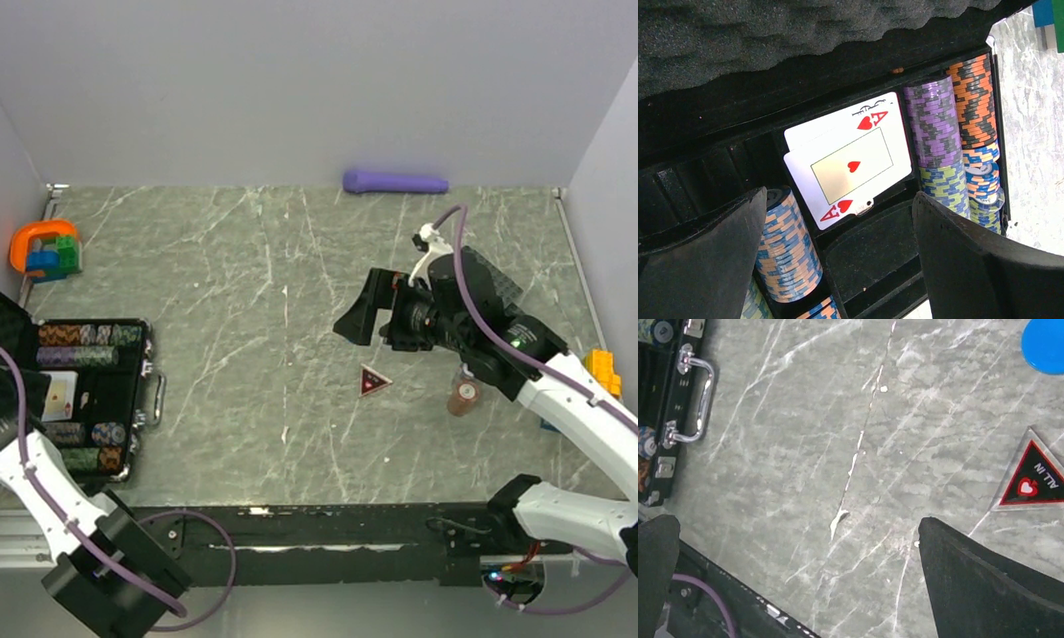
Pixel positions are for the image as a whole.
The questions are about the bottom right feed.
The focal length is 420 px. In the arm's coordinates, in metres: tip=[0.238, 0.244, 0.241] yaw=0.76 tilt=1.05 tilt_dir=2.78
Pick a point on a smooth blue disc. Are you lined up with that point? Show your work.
Smooth blue disc: pixel (1061, 337)
Going straight down, the gripper lands at: (981, 499)
Offset right in the image ≈ 0.059 m
Offset up in the image ≈ 0.118 m
Image right, in the arm's axes = (cos(yaw), sin(yaw)) = (cos(0.76), sin(0.76)) = (0.725, 0.689)
Image up, in the arm's axes = (-sin(yaw), cos(yaw)) = (-0.689, 0.725)
Move = offset right * image right + offset up * image up = 0.059 * (0.725, 0.689) + 0.118 * (-0.689, 0.725) = (-0.039, 0.126) m
New position = tip + move = (0.238, 0.244) + (-0.039, 0.126) = (0.199, 0.370) m
Length of the move = sqrt((-0.039)^2 + 0.126^2) = 0.132 m
Lined up (within 0.02 m)? 0.132 >= 0.02, so no
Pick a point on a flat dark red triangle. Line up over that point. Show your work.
Flat dark red triangle: pixel (1039, 480)
Going straight down, the gripper lands at: (981, 499)
Offset right in the image ≈ 0.042 m
Offset up in the image ≈ 0.015 m
Image right, in the arm's axes = (cos(yaw), sin(yaw)) = (cos(0.76), sin(0.76)) = (0.725, 0.689)
Image up, in the arm's axes = (-sin(yaw), cos(yaw)) = (-0.689, 0.725)
Move = offset right * image right + offset up * image up = 0.042 * (0.725, 0.689) + 0.015 * (-0.689, 0.725) = (0.020, 0.040) m
New position = tip + move = (0.238, 0.244) + (0.020, 0.040) = (0.258, 0.284) m
Length of the move = sqrt(0.020^2 + 0.040^2) = 0.045 m
Lined up before the move (within 0.02 m)? 0.045 >= 0.02, so no
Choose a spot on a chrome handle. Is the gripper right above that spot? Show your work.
Chrome handle: pixel (706, 401)
Going straight down, the gripper lands at: (981, 499)
Offset right in the image ≈ -0.320 m
Offset up in the image ≈ 0.114 m
Image right, in the arm's axes = (cos(yaw), sin(yaw)) = (cos(0.76), sin(0.76)) = (0.725, 0.689)
Image up, in the arm's axes = (-sin(yaw), cos(yaw)) = (-0.689, 0.725)
Move = offset right * image right + offset up * image up = -0.320 * (0.725, 0.689) + 0.114 * (-0.689, 0.725) = (-0.311, -0.138) m
New position = tip + move = (0.238, 0.244) + (-0.311, -0.138) = (-0.073, 0.106) m
Length of the move = sqrt((-0.311)^2 + (-0.138)^2) = 0.340 m
Lined up (within 0.02 m)? 0.340 >= 0.02, so no
